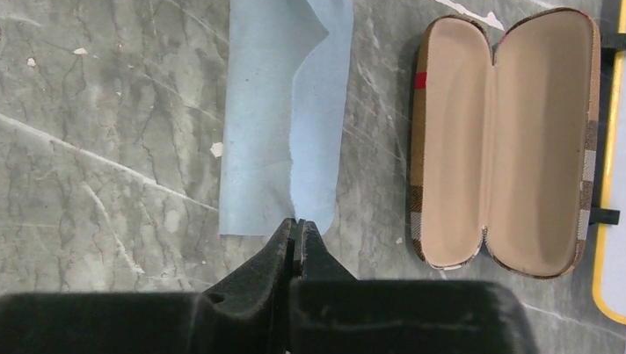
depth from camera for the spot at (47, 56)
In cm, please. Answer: 15.1
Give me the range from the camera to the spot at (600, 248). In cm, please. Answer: 32.9
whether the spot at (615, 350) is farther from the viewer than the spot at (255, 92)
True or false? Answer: True.
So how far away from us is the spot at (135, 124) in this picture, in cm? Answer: 16.7
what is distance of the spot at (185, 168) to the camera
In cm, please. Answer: 17.9
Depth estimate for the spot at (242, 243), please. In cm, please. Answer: 19.4
